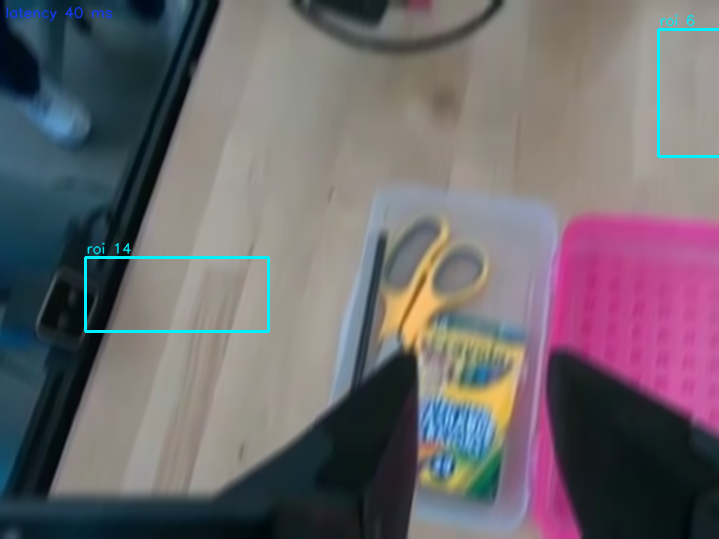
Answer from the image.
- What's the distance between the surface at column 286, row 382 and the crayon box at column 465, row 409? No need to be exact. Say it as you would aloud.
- Thirteen centimetres.
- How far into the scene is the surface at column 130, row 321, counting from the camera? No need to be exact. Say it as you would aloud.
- Forty-four centimetres.
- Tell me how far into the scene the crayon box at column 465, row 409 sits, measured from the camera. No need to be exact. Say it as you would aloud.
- Thirty-five centimetres.
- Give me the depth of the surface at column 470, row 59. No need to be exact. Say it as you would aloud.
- Forty-eight centimetres.
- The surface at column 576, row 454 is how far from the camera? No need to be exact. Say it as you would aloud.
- Eight centimetres.
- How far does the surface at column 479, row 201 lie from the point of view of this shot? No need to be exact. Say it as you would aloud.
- Forty-three centimetres.
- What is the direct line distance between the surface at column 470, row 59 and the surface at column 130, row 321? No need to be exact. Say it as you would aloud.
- Thirty-five centimetres.
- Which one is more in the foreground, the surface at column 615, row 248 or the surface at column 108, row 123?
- The surface at column 615, row 248.
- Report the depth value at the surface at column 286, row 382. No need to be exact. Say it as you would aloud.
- Forty-one centimetres.
